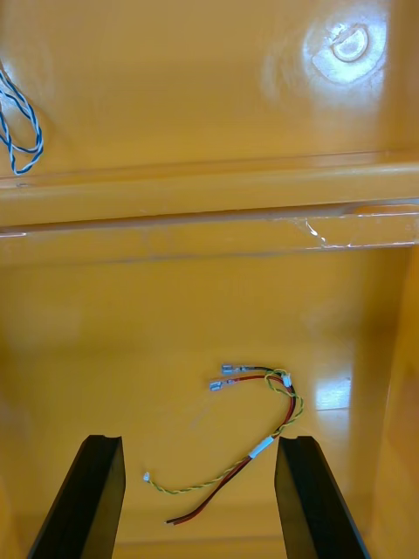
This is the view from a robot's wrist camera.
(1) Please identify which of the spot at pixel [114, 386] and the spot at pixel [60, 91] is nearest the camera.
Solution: spot at pixel [60, 91]
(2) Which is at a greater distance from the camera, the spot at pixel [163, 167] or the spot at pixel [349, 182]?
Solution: spot at pixel [163, 167]
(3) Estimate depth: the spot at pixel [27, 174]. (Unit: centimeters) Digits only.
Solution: 19.8
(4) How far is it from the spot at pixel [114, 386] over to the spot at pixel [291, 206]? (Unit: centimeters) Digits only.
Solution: 17.8
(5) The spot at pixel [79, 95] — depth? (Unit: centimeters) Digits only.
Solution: 18.6
